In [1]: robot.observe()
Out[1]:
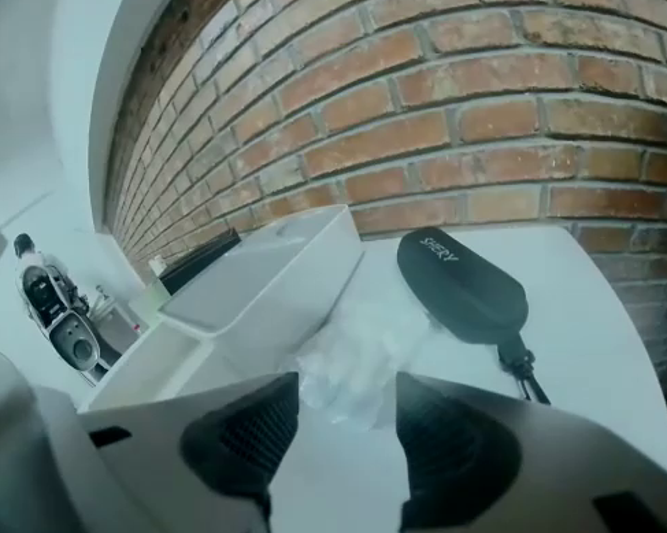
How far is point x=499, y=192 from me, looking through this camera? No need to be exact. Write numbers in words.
Two hundred twenty-six millimetres

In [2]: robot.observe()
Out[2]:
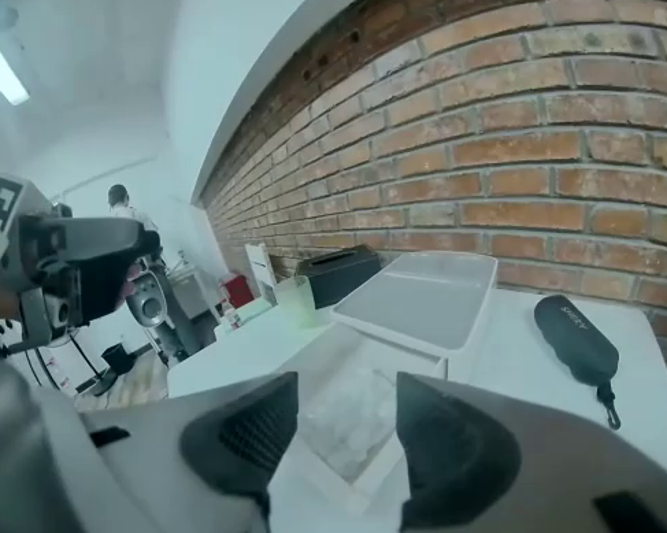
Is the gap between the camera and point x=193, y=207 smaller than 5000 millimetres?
Yes

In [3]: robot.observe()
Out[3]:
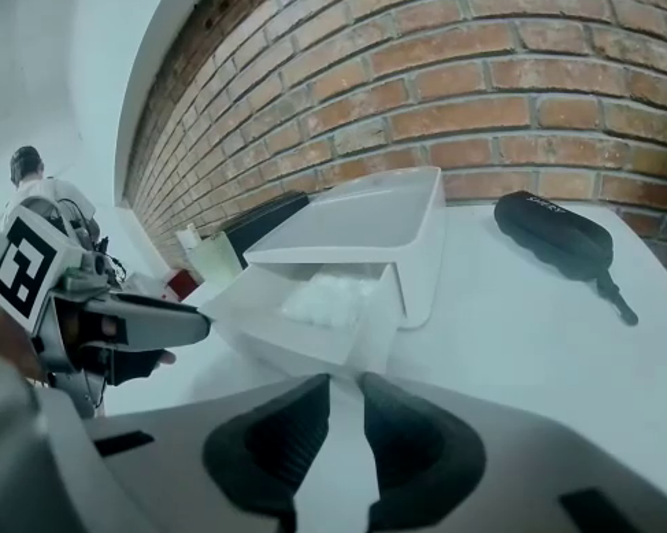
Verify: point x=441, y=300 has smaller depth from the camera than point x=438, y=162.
Yes

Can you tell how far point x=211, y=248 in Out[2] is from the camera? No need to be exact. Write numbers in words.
Two thousand three hundred ninety millimetres

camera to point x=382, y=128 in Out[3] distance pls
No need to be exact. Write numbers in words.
Three hundred twenty-five millimetres

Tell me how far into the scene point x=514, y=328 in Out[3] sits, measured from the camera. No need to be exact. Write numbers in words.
One hundred twenty-eight millimetres

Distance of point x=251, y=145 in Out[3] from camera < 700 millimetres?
Yes

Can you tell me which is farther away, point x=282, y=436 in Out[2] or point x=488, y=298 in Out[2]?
Point x=488, y=298 in Out[2]

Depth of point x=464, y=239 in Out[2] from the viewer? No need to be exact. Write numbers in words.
Three hundred seventy-eight millimetres

